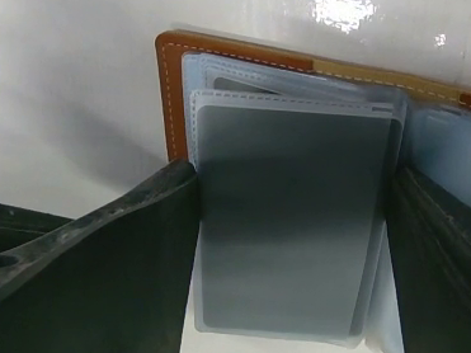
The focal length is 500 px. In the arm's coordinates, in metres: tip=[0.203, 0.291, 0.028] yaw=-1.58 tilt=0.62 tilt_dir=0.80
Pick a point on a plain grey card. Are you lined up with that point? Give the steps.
Plain grey card: at (290, 179)
Spot straight below the gripper: (294, 174)
Error right in the image ≈ 0.003 m
Error up in the image ≈ 0.003 m
Image right, in the arm's axes = (cos(yaw), sin(yaw)) = (cos(-1.58), sin(-1.58)) = (-0.009, -1.000)
Image up, in the arm's axes = (-sin(yaw), cos(yaw)) = (1.000, -0.009)
Move = error right × image right + error up × image up = 0.003 × (-0.009, -1.000) + 0.003 × (1.000, -0.009) = (0.003, -0.003) m
Target = tip + move = (0.203, 0.291) + (0.003, -0.003) = (0.206, 0.288) m
Distance to move = √(0.003² + (-0.003)²) = 0.004 m
Lined up (within 0.02 m)? 0.004 < 0.02, so yes
